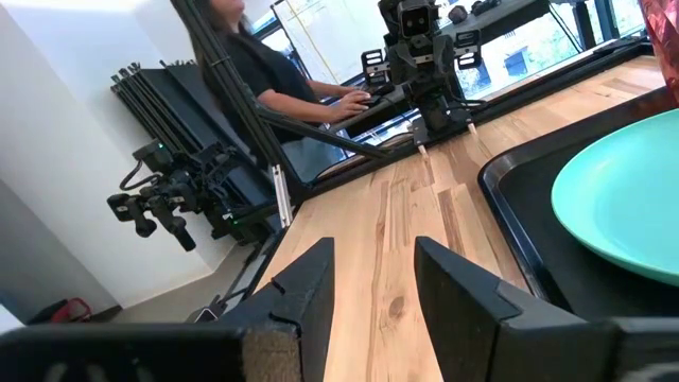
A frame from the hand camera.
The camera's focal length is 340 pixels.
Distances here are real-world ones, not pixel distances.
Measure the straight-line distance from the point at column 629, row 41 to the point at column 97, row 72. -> about 330.2 centimetres
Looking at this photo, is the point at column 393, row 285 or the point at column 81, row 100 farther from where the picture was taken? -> the point at column 81, row 100
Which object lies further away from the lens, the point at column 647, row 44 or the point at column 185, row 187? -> the point at column 185, row 187
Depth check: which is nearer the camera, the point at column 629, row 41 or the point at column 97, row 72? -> the point at column 629, row 41
